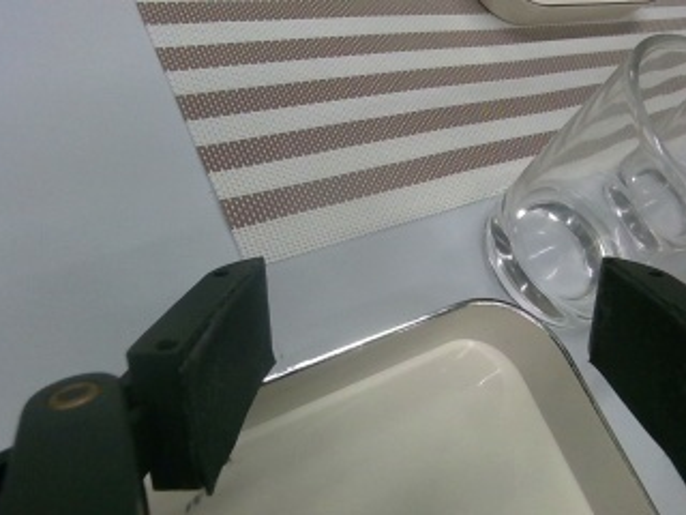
Q1. Give me the range from the camera to the point at [410, 54]. Measure in centimetres. Just the number.
A1. 21.8

Q2. need distance the point at [554, 116] to the point at [296, 237]
Measure in centimetres. Just the number.
A2. 15.6

Q3. How far back from the lens is the point at [539, 108] (centimetres)? Just the number.
A3. 22.9

